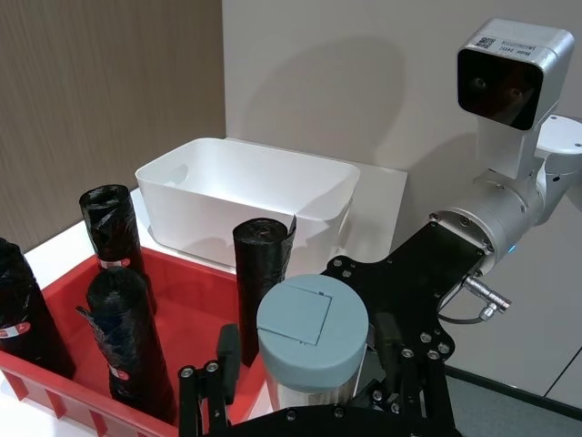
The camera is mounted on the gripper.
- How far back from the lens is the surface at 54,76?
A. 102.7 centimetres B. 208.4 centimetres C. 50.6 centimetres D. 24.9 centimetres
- C
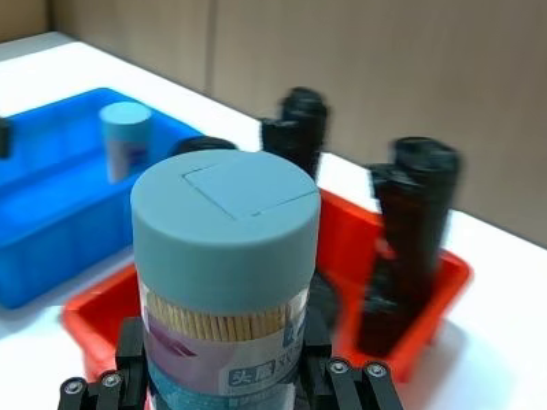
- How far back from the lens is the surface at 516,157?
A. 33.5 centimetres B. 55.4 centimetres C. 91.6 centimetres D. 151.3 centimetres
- B
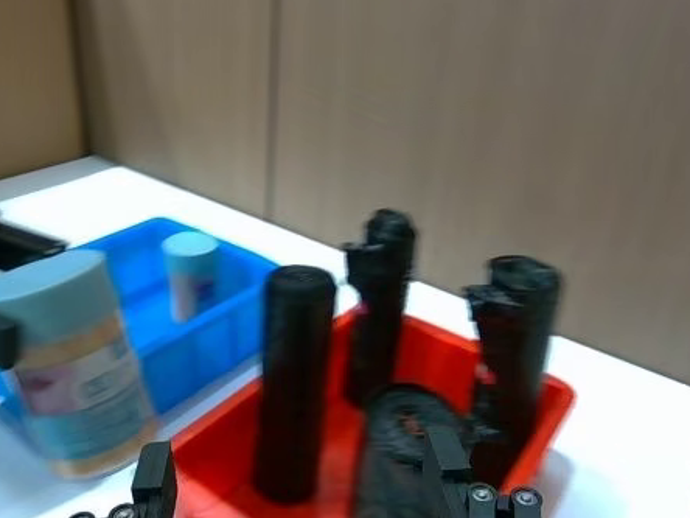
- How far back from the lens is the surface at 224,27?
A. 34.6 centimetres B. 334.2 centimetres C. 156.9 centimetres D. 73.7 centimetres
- D
